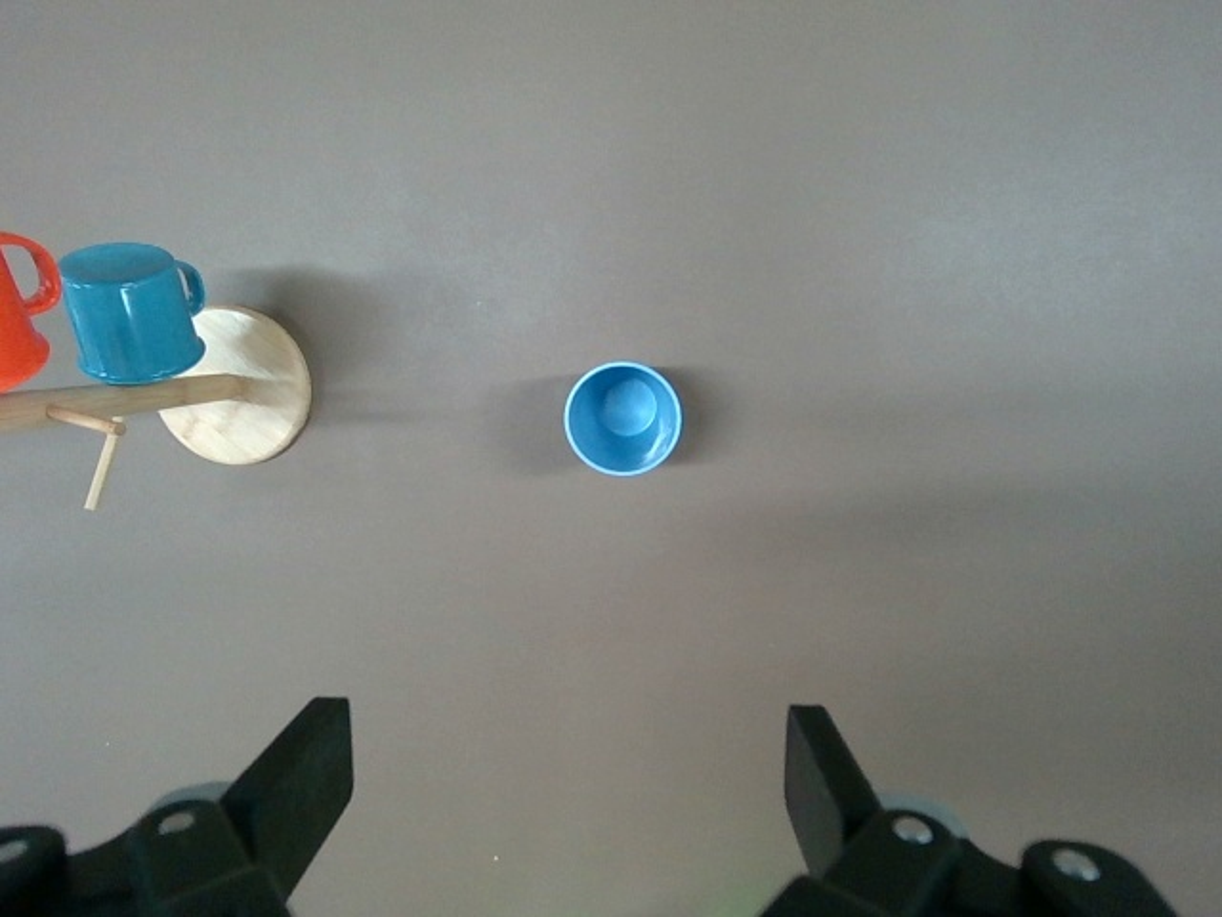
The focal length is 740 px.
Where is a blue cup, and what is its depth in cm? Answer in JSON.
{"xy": [128, 300], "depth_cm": 44.9}
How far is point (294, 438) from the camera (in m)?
0.622
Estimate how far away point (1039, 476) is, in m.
0.605
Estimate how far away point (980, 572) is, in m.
0.621
